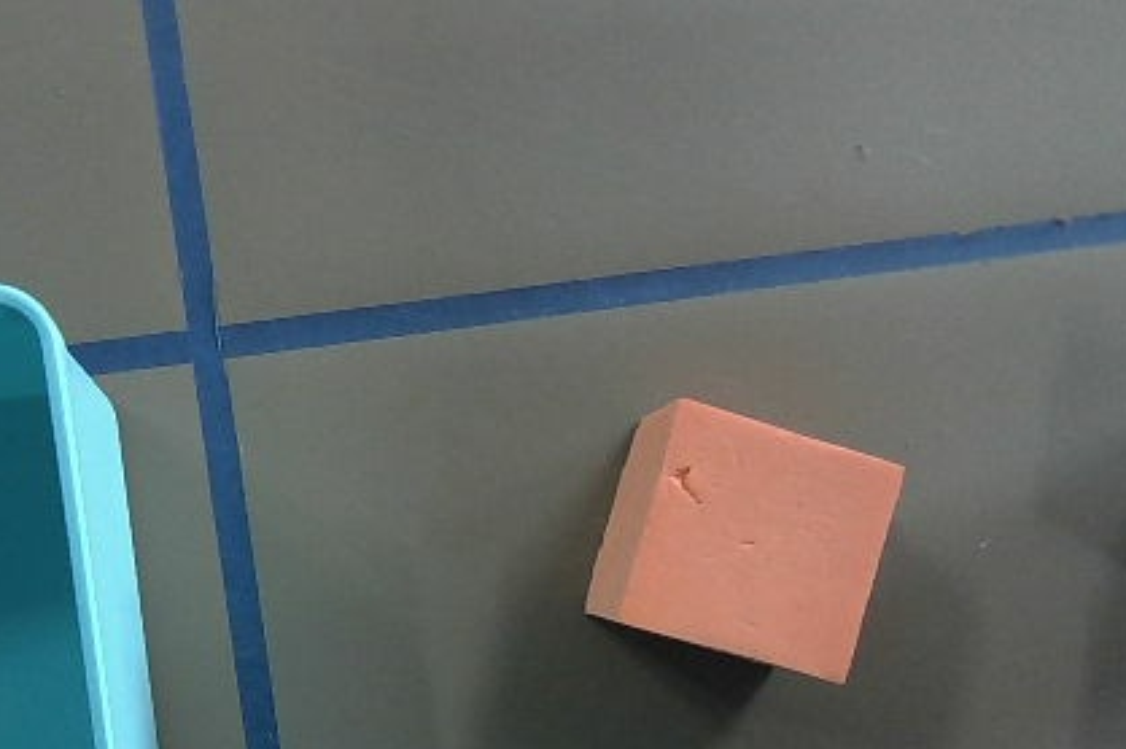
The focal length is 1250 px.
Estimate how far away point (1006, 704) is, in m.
0.390
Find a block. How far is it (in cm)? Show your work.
Position in the image: (742, 542)
Edge pixels: (714, 646), (776, 426)
Apparent span = sqrt((776 - 714)^2 + (646 - 426)^2) = 229 px
Physical span ≈ 6.0 cm
Distance from the camera = focal length * physical span / apparent span = 1250 * 6.0 / 229 = 32.8 cm
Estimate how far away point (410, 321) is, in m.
0.379
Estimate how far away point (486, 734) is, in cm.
38.0
